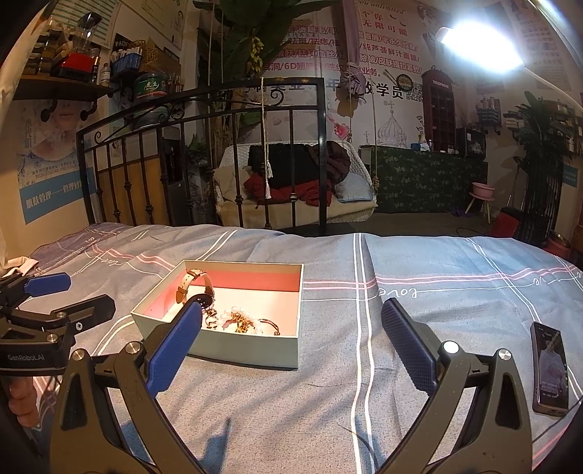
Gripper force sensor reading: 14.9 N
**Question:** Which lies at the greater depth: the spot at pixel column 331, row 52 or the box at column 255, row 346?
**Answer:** The spot at pixel column 331, row 52

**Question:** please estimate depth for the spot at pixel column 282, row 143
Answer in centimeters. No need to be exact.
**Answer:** 181 cm

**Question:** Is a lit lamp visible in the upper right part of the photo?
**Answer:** Yes, it is.

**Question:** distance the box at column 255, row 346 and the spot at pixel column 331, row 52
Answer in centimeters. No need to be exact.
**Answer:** 301 cm

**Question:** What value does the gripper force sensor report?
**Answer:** The gripper force sensor reports 14.9 N.

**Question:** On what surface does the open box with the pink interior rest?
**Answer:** A striped, fabric-covered surface.

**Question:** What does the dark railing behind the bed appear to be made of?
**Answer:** Black metal.

